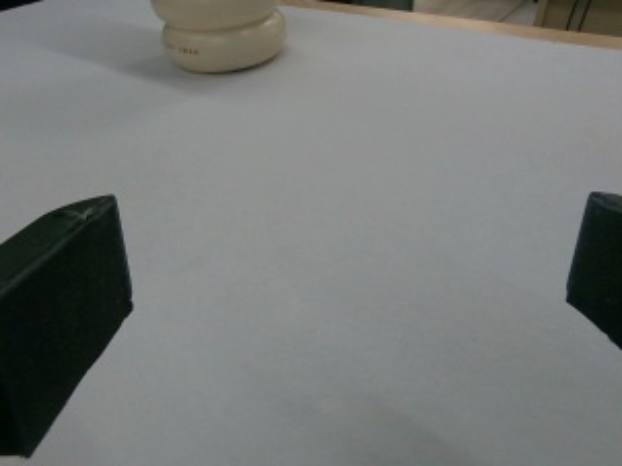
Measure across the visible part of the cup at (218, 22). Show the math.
Physical size ≈ 9.2 cm
Edges: (163, 22), (283, 22)
Apparent size = 283 − 163 = 120 px
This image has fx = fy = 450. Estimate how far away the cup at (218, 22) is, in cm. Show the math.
Depth = focal length × physical size / apparent size = 450 × 9.2 / 120 = 34.5 cm
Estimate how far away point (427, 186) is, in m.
0.225
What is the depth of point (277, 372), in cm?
15.0
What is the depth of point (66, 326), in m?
0.070
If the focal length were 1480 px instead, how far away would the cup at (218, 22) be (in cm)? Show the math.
Depth = focal length × physical size / apparent size = 1480 × 9.2 / 120 = 113.5 cm
